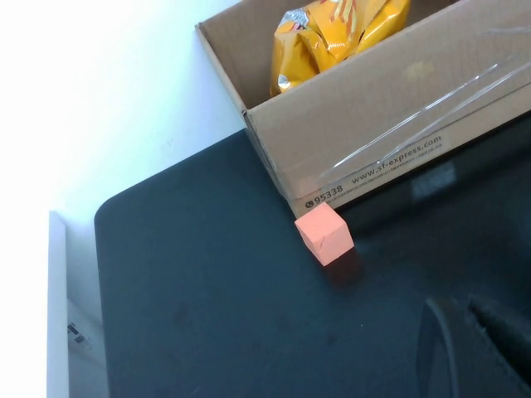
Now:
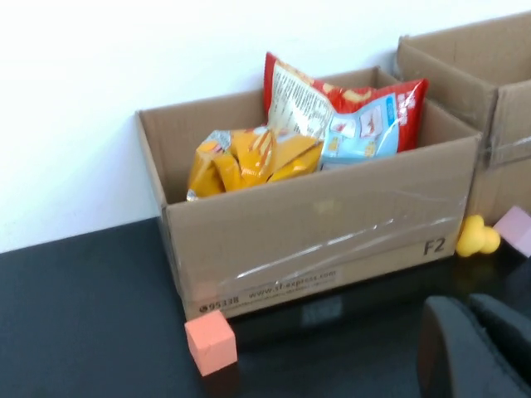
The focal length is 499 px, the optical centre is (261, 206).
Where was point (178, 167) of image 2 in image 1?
[251, 70]
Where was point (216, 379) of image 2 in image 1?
[337, 267]
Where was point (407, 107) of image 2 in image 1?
out of view
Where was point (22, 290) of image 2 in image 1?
[143, 222]
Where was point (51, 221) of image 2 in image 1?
[149, 155]
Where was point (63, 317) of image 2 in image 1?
[184, 238]
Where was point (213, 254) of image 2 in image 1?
[306, 149]
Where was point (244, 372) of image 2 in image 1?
[363, 255]
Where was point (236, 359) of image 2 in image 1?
[352, 244]
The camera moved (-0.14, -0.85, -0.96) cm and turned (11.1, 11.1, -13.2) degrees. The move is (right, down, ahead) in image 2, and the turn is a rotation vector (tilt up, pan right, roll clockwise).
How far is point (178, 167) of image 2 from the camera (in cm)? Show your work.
Same point in image 1: (251, 70)
Lens distortion: small
Without the rotation = (251, 70) rotated by (-11.1, -11.1, 13.2) degrees = (175, 158)
Parallax in y = 158 - 167 = -9 px, too small to triangulate
Depth ≈ 61.0 cm
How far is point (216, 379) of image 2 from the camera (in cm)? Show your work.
Same point in image 1: (337, 267)
Lens distortion: small
Without the rotation = (337, 267) rotated by (-11.1, -11.1, 13.2) degrees = (214, 373)
Parallax in y = 373 - 379 = -6 px, too small to triangulate
Depth ≈ 45.3 cm
